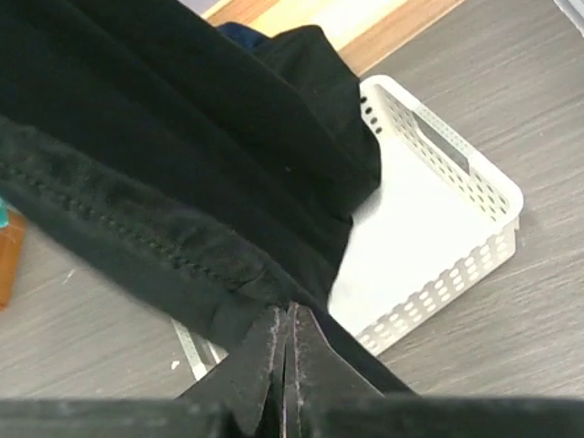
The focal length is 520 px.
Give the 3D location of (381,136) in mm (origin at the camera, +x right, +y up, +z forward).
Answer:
(96, 87, 560)

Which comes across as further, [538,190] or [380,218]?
[380,218]

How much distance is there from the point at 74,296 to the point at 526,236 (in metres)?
0.55

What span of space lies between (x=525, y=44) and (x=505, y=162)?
14.8 centimetres

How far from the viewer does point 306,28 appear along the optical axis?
595mm

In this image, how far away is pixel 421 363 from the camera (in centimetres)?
43.9

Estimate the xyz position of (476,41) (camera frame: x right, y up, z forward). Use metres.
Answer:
(0.205, 0.196, 0.584)

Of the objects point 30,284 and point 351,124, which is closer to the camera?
point 351,124

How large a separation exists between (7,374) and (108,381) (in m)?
0.18

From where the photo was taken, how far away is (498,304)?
435 mm

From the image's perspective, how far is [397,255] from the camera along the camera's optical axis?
49.4cm

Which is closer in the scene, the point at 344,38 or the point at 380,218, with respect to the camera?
the point at 380,218

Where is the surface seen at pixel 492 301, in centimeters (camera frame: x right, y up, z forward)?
(17.2, -7.1, 43.9)

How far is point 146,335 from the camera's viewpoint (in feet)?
1.92

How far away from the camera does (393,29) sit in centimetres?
61.1

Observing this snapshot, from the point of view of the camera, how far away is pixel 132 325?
1.977 ft

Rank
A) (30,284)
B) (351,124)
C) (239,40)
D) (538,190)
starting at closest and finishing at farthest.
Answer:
1. (538,190)
2. (351,124)
3. (239,40)
4. (30,284)

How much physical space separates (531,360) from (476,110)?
0.866 ft

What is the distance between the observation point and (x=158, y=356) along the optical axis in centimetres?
56.4

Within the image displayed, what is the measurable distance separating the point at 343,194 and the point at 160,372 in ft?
0.91

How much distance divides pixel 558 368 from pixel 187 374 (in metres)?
0.35

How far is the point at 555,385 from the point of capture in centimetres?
38.7

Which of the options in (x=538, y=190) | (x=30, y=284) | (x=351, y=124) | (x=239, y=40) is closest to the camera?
(x=538, y=190)
